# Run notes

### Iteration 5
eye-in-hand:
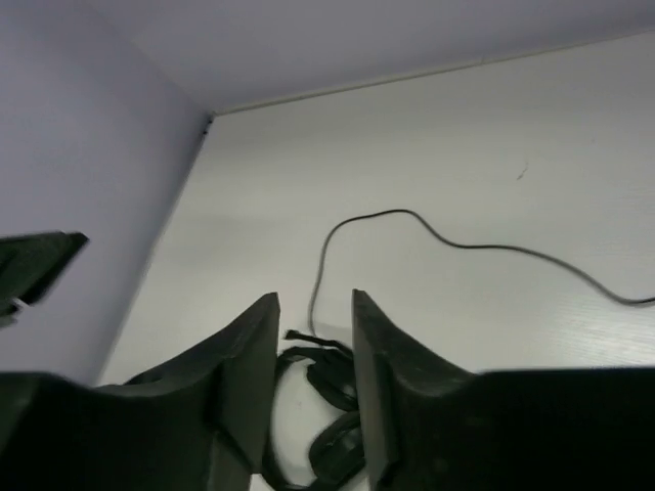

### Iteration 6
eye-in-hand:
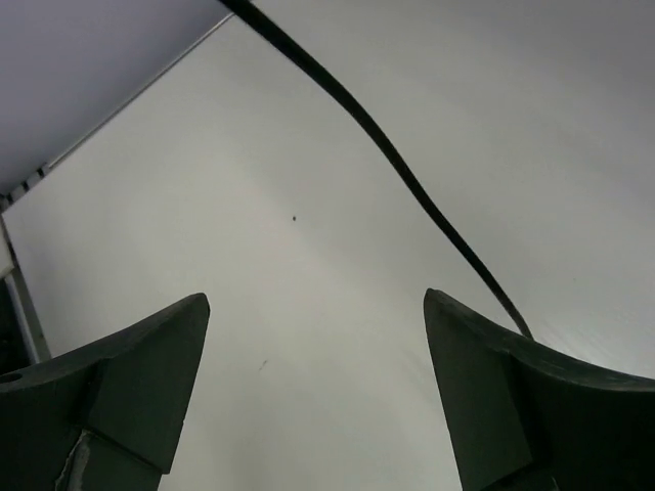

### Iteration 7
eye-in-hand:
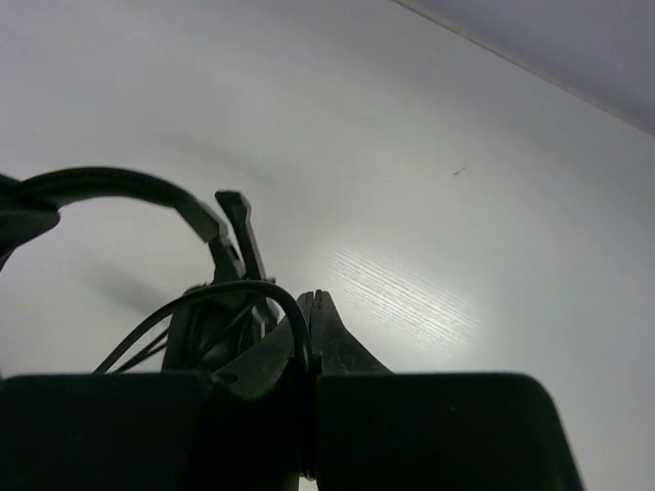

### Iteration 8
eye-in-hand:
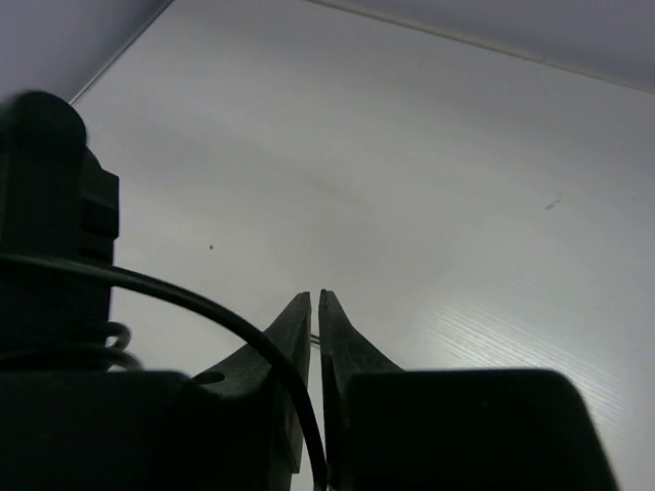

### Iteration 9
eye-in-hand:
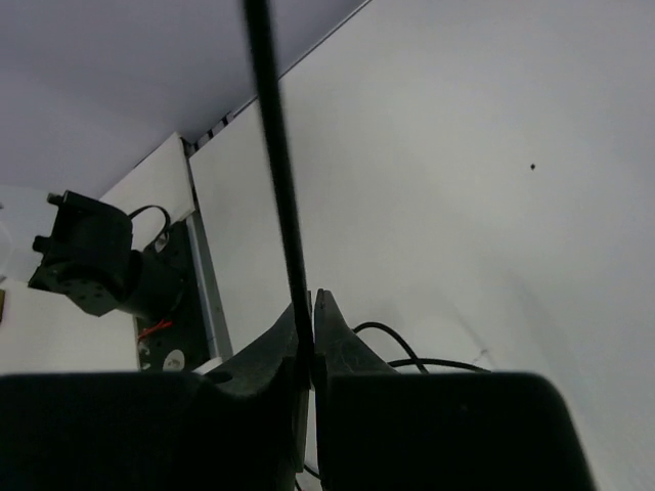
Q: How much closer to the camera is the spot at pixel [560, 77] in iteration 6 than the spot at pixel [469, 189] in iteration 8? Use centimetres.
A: 6.6 centimeters
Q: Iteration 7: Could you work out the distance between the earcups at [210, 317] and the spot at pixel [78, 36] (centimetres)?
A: Around 44.8 centimeters
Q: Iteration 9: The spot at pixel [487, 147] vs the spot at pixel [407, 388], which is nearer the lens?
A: The spot at pixel [407, 388]
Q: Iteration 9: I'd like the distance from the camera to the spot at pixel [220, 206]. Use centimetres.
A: Around 47.4 centimeters
